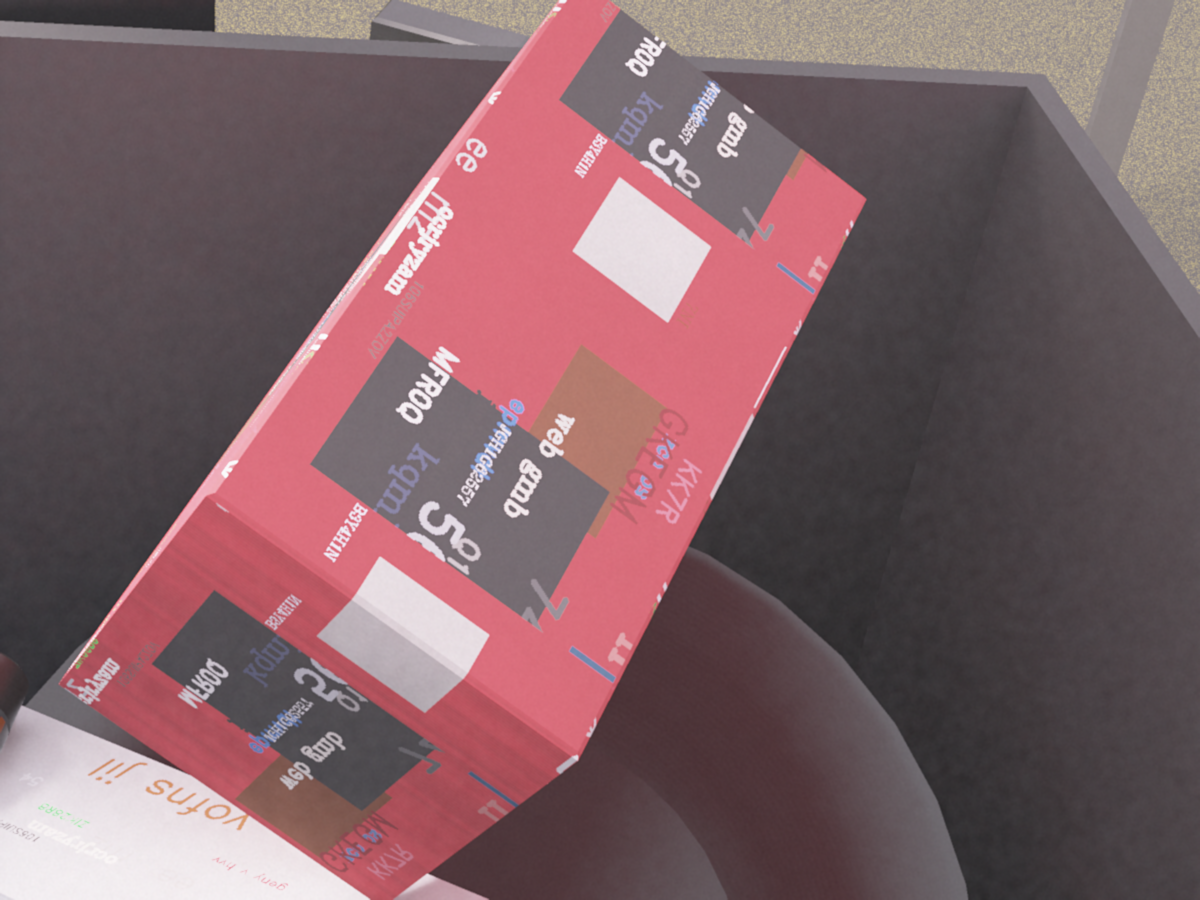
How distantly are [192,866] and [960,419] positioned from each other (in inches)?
8.98

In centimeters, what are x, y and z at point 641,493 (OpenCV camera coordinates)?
(0.6, 0.7, 36.0)

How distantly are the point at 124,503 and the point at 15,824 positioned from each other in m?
0.136

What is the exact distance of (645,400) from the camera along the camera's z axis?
1.211 feet

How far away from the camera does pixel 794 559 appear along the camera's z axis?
0.584 metres

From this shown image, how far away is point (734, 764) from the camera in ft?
1.580

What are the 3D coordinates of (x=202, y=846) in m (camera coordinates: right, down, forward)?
(-0.069, 0.069, 0.403)

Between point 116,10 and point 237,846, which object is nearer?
point 237,846

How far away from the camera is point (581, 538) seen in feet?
1.150

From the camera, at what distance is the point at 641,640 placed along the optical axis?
0.492m

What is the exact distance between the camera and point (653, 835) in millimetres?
480

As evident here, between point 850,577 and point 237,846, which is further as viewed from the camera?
point 850,577

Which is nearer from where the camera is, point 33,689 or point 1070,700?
point 1070,700

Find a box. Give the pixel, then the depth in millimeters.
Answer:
(479, 461), 348 millimeters

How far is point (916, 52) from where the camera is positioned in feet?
10.548

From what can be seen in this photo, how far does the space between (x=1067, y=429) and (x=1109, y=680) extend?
5.5 cm

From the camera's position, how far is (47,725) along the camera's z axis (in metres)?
0.438
